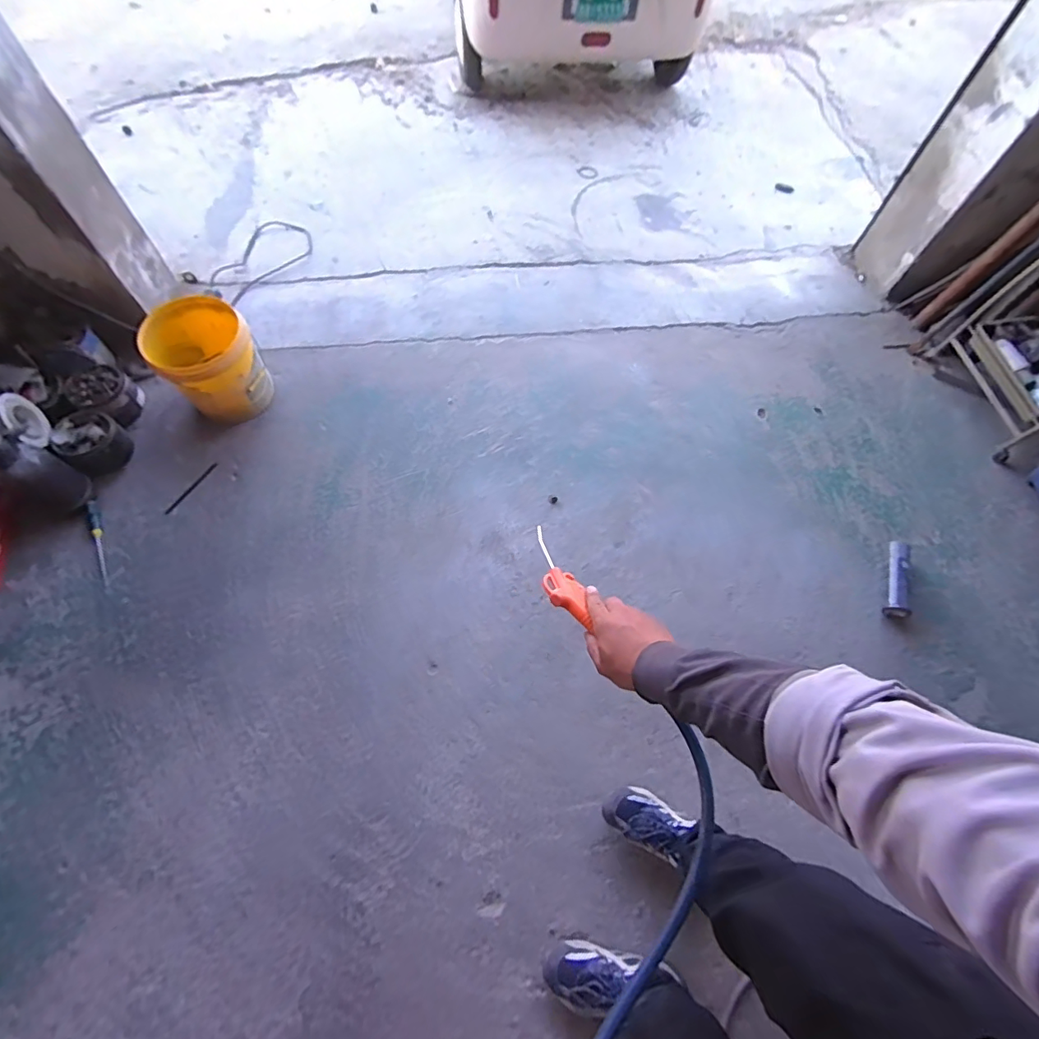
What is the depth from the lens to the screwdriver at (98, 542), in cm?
132.8
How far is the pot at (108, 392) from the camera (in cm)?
146.2
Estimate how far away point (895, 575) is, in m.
1.315
